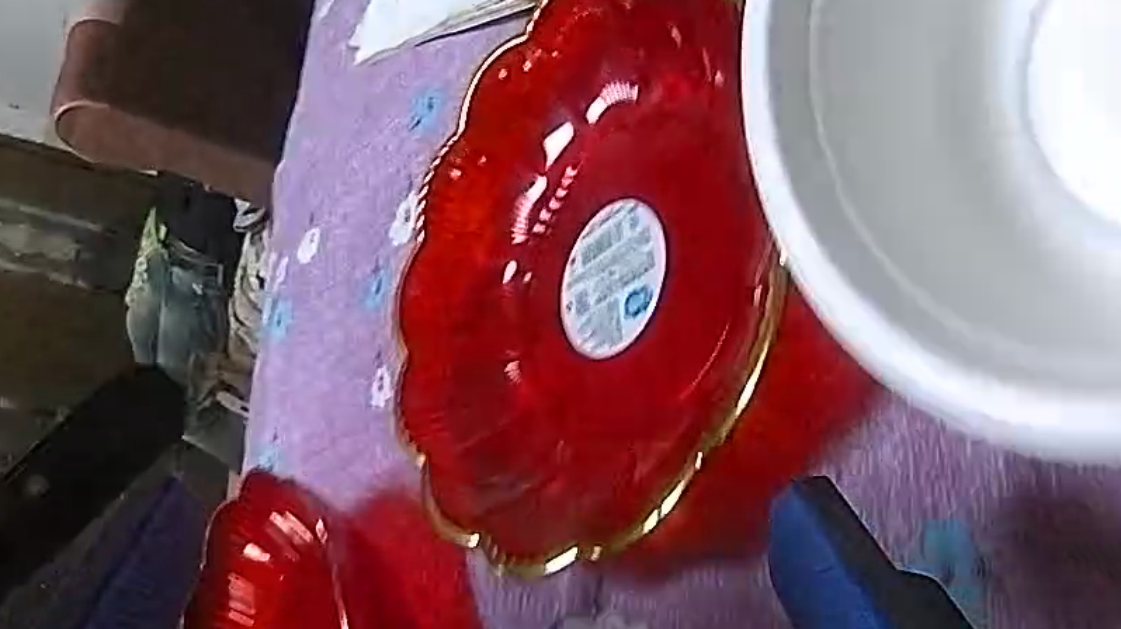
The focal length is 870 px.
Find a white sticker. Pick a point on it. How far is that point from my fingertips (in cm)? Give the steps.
Where the fingertips would meet: at (482, 487), depth ≈ 12.9 cm
White sticker: at (613, 275), depth ≈ 23.4 cm
Ahead = object depth − fingertip depth = 23.4 − 12.9 = 10.5 cm
Right of the fingertips ≈ 3.6 cm
Down from the fingertips ≈ -2.9 cm
Straight-line distance = √(ahead² + right² + down²) = √(10.5² + 3.6² + (-2.9)²) = 11.5 cm
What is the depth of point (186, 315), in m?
2.113
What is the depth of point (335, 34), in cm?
51.2
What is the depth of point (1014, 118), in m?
0.135
